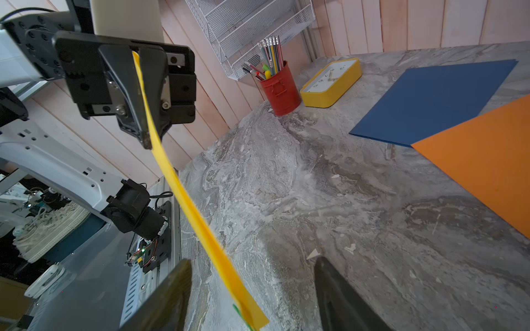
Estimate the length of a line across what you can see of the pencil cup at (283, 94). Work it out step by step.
True size ≈ 10.9 cm
Edges: (274, 75), (292, 110)
Size in the image = sqrt((292 - 274)^2 + (110 - 75)^2) = 39 px
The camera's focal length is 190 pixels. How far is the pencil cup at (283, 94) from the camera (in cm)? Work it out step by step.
Depth = focal length * true size / size in the image = 190 * 10.9 / 39 = 53.1 cm
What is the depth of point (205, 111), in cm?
69.3
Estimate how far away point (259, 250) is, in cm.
30.7
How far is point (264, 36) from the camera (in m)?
0.627
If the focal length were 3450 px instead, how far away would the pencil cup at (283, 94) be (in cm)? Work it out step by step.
Depth = focal length * true size / size in the image = 3450 * 10.9 / 39 = 964.2 cm
